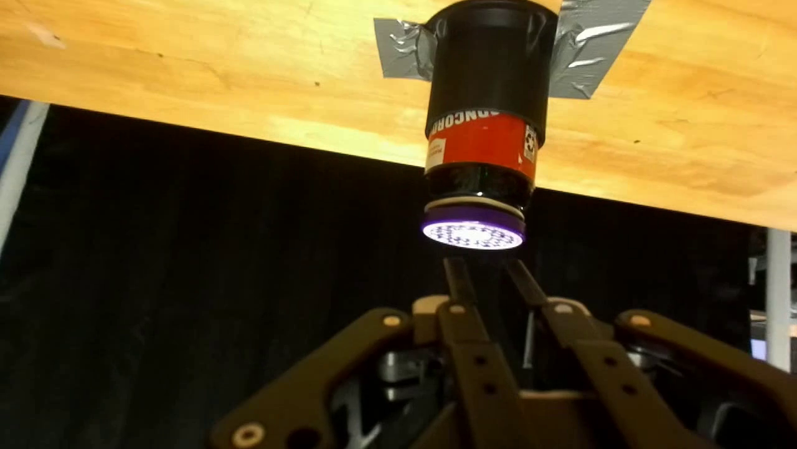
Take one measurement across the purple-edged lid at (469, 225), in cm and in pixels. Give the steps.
True size: about 6.1 cm
Endpoints: (423, 220), (524, 233)
Apparent size = sqrt((524 - 423)^2 + (233 - 220)^2) = 102 px
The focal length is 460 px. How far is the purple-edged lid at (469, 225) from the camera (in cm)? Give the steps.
Distance from the camera = focal length * true size / apparent size = 460 * 6.1 / 102 = 27.5 cm
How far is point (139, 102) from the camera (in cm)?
48.6
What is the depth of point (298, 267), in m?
0.786
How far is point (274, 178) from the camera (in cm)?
81.5
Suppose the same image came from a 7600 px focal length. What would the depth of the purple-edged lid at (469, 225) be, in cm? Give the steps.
Distance from the camera = focal length * true size / apparent size = 7600 * 6.1 / 102 = 454.5 cm
